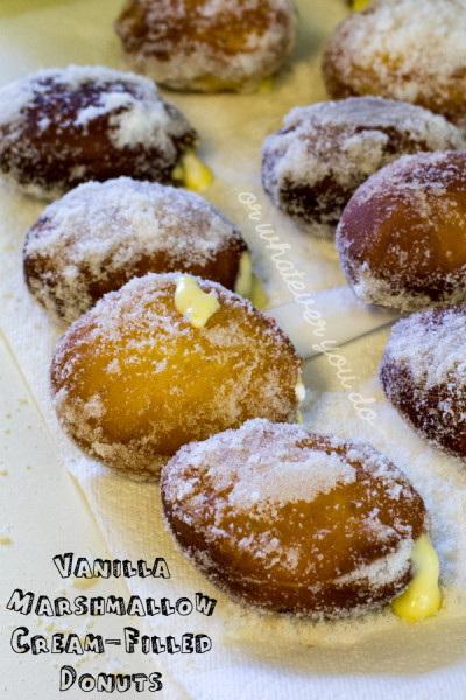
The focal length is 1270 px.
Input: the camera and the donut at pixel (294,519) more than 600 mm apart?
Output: no
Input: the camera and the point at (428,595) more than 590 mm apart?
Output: no
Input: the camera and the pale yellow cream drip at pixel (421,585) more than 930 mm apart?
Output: no
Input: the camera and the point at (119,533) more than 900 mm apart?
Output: no
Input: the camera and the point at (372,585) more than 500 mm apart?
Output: no
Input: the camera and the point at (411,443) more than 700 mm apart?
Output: no
